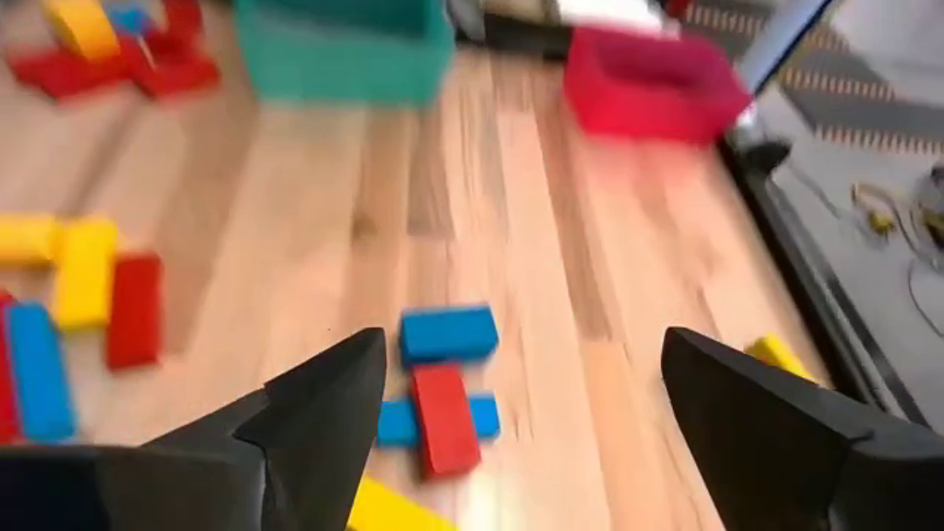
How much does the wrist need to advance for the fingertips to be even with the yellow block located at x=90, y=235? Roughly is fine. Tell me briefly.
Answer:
Approximately 193 mm.
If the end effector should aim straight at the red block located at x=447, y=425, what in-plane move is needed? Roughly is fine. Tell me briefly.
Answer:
Approximately 29 mm to the left and 129 mm down.
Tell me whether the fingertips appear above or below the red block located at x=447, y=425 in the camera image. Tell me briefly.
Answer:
In the camera image, the fingertips are above the red block located at x=447, y=425.
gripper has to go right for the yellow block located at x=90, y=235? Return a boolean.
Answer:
False
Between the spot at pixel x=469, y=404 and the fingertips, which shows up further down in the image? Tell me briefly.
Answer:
The spot at pixel x=469, y=404 is further down in the image.
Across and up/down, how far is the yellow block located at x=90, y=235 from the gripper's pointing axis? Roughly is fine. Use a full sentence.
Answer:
Move the gripper 258 mm to the left and 31 mm down.
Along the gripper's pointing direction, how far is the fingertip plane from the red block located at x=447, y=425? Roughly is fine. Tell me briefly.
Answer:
134 mm from the fingertips.
